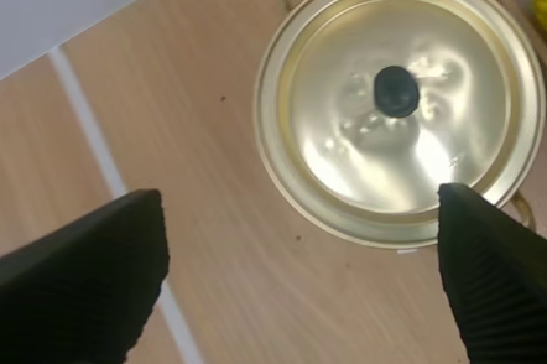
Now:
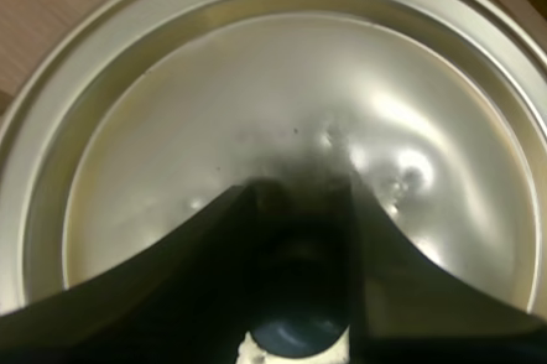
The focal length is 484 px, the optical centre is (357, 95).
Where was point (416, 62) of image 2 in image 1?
[463, 31]
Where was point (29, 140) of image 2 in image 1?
[294, 23]
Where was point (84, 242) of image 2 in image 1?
[297, 75]
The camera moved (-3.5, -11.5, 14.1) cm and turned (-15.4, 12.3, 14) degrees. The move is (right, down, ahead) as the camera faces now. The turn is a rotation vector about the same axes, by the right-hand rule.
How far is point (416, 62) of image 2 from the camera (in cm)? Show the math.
In image 1: (463, 31)
Lens distortion: small
Without the rotation = (463, 31) rotated by (15.4, -12.3, -14) degrees = (326, -119)
Parallax in y = -119 - 62 = -181 px
Pixels from centre = -119 - 95 = -214 px
Depth = (focal length · move down - pixels from centre · move ahead) / parallax = (484 · (-11.5) - (-214) · 14.1) / (-181) = (-5566 - (-3017.4)) / (-181) = -2548.6 / (-181) = 14.1 cm
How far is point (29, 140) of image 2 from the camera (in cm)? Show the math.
In image 1: (294, 23)
Lens distortion: too large to triangulate
Estimated depth ≈ 12.4 cm
